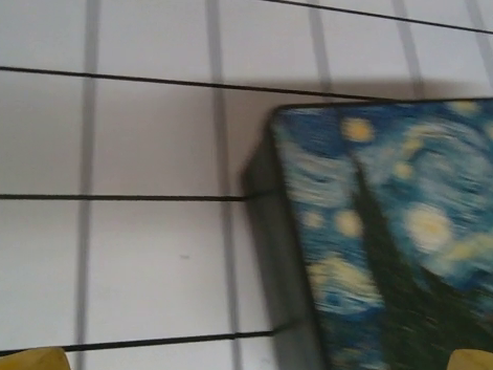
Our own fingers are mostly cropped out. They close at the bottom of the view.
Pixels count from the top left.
Identify whether the starry-night painting near (439,211) is left or right of the gripper in the image.
Answer:
right
How far does the arm still need to advance before the fingertips are even with the starry-night painting near (439,211), in inches?
Answer:
6.3
